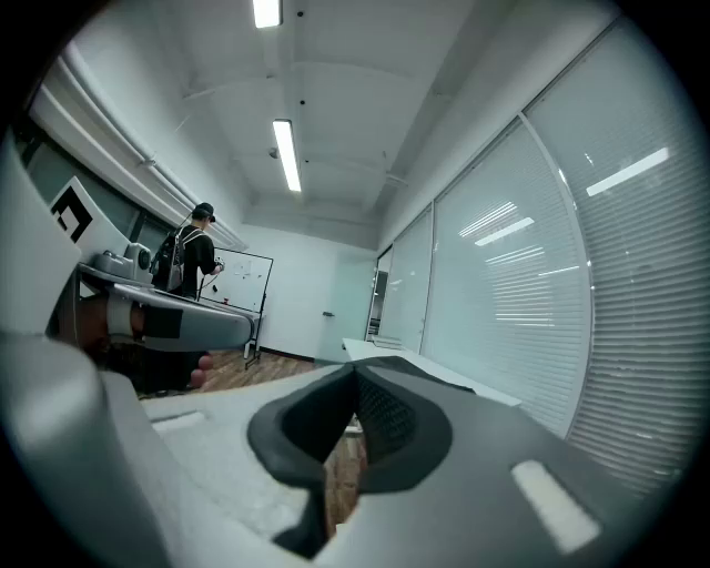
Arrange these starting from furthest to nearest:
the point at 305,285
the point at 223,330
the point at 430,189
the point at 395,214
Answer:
the point at 305,285, the point at 395,214, the point at 430,189, the point at 223,330

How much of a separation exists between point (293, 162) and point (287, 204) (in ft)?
5.708

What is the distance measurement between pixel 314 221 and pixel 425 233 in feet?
8.617

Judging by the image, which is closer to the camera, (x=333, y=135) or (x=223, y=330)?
(x=223, y=330)

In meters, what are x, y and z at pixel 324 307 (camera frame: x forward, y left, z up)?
(3.281, 0.642, -0.498)

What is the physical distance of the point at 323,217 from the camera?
3577 millimetres

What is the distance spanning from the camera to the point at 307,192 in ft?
11.049

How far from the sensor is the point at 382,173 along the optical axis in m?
2.418

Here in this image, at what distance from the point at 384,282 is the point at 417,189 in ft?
6.305

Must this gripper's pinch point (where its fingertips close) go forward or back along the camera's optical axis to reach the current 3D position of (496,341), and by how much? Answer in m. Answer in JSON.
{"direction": "forward", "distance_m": 0.578}

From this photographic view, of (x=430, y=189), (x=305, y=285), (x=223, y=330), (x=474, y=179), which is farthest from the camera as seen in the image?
(x=305, y=285)

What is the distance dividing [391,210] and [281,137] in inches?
90.69

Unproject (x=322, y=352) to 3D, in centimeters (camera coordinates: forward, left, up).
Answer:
(315.8, 68.5, -138.2)

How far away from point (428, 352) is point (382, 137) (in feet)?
9.093

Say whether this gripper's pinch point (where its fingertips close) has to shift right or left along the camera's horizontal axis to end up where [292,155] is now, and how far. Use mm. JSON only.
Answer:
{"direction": "left", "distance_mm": 833}

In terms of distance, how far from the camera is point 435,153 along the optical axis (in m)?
1.630

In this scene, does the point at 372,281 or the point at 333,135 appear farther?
the point at 372,281

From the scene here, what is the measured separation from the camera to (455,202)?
1.240 meters

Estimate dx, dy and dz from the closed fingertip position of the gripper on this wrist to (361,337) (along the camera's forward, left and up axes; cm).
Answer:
(321.8, -9.8, -107.1)

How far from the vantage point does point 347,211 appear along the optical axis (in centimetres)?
369.4

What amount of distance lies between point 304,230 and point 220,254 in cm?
174.9

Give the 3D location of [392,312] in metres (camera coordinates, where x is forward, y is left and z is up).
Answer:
(2.166, -0.470, -0.389)

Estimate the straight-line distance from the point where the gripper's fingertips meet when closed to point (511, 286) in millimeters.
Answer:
964

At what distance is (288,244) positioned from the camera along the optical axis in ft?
11.004

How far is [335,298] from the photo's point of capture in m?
3.345

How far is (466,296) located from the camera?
976 millimetres

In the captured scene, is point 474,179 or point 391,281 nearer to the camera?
point 474,179
